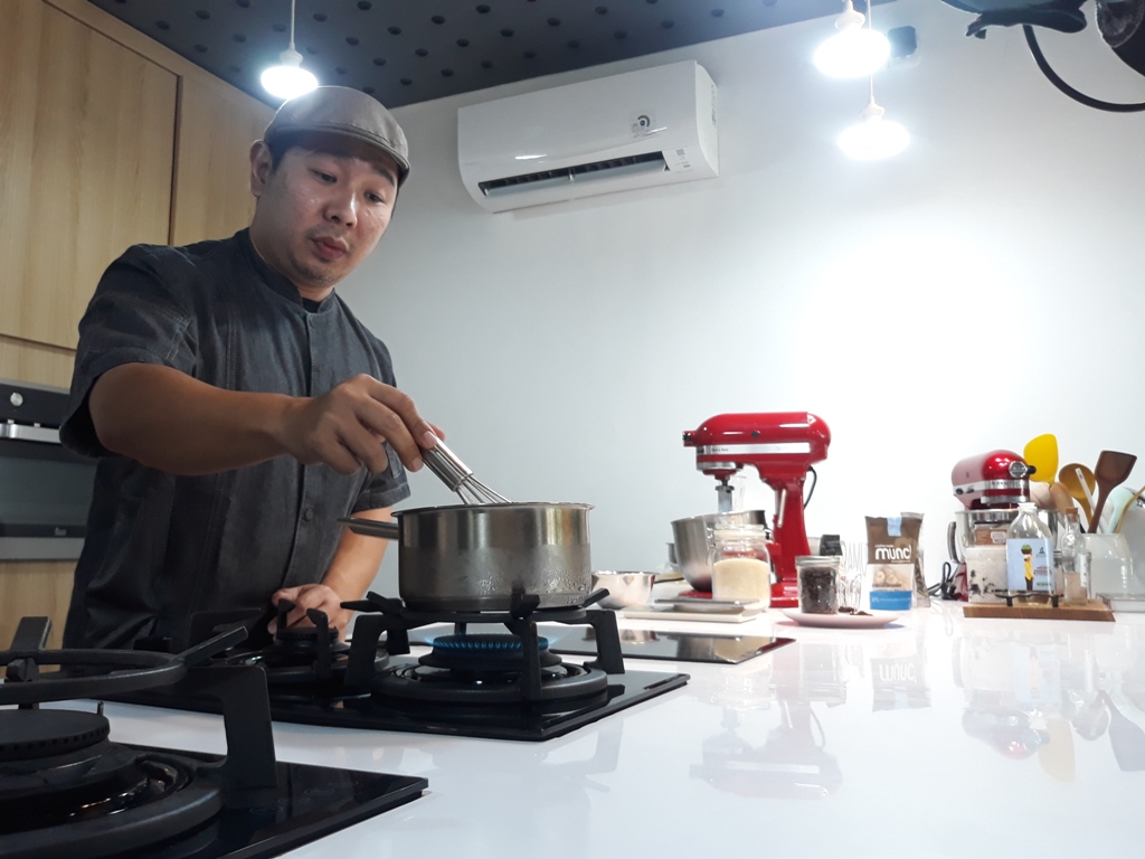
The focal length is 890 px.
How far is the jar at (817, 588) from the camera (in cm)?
142.0
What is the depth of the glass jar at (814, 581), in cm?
142.0
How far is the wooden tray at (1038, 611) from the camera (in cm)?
158.8
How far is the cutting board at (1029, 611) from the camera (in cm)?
158.8
